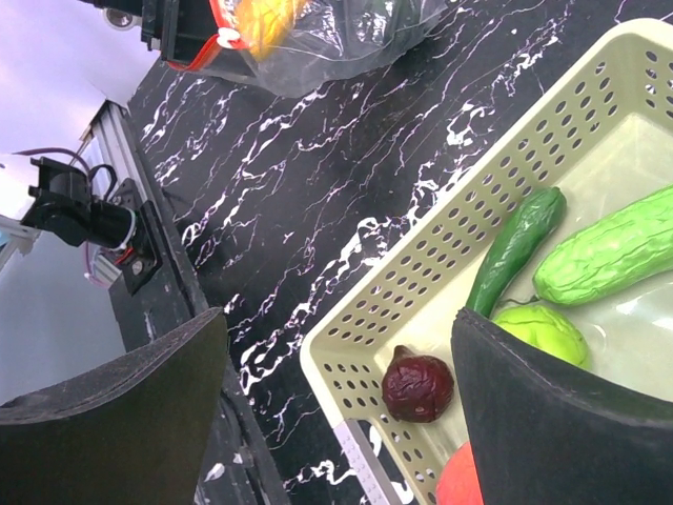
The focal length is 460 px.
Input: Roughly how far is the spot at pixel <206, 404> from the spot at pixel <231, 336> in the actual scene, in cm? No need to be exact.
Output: 38 cm
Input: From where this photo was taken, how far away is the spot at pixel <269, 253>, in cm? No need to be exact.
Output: 49 cm
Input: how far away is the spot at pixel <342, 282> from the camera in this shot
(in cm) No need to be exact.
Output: 42 cm
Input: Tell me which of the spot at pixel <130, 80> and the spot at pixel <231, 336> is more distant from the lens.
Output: The spot at pixel <130, 80>
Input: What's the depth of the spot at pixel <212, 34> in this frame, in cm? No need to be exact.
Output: 40 cm
